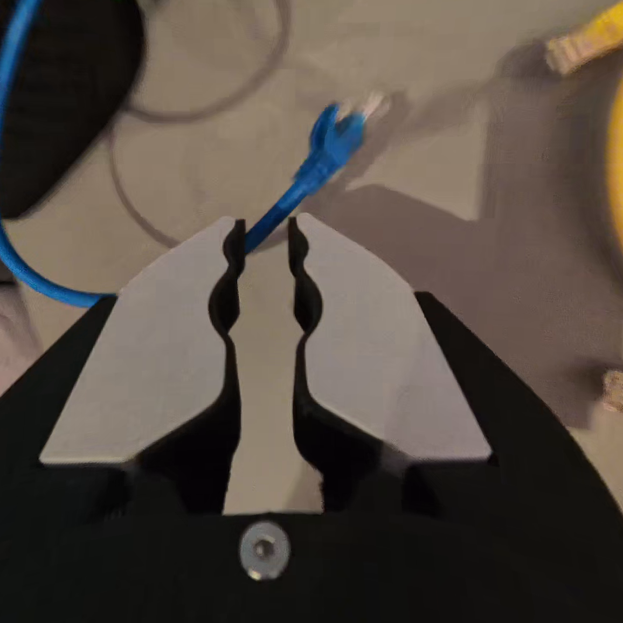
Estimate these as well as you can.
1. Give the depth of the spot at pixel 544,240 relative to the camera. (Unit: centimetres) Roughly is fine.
about 16 centimetres
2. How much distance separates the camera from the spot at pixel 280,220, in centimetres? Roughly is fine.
about 14 centimetres
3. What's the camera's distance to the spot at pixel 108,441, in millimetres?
about 67 millimetres
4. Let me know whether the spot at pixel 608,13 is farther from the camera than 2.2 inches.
yes
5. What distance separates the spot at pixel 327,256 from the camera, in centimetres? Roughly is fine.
about 11 centimetres
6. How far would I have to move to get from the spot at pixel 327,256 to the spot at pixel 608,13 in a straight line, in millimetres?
about 118 millimetres
